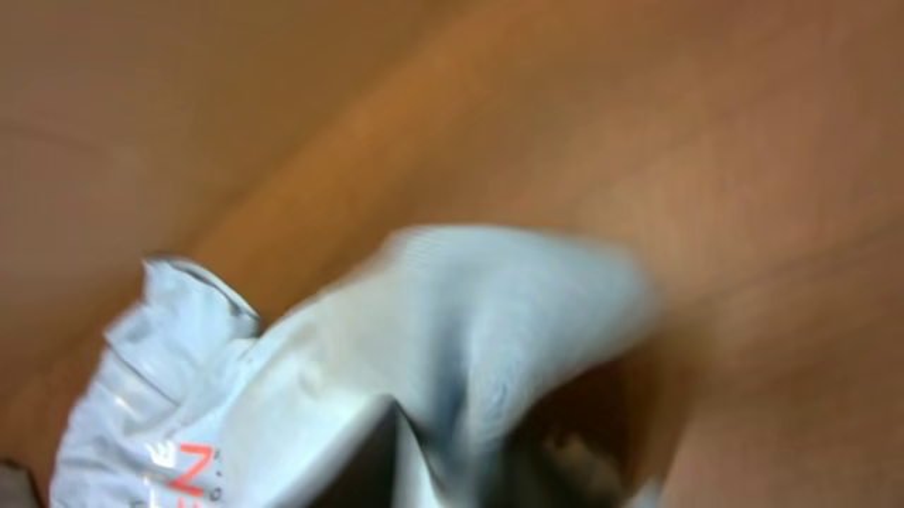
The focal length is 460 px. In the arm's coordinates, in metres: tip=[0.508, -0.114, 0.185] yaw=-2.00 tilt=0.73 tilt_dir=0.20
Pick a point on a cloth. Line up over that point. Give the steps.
Cloth: pixel (223, 416)
Spot straight below the gripper: (602, 356)
Gap right in the picture ≈ -0.323 m
Gap up in the picture ≈ -0.066 m
Picture right, in the arm's axes = (cos(yaw), sin(yaw)) = (cos(-2.00), sin(-2.00)) = (-0.416, -0.909)
Picture up, in the arm's axes = (-sin(yaw), cos(yaw)) = (0.909, -0.416)
Move = gap right × picture right + gap up × picture up = -0.323 × (-0.416, -0.909) + (-0.066) × (0.909, -0.416) = (0.074, 0.321) m
Goal = tip + move = (0.508, -0.114) + (0.074, 0.321) = (0.582, 0.207) m
Distance to move = √(0.074² + 0.321²) = 0.329 m
Already lined up (within 0.02 m)? 0.329 ≥ 0.02, so no
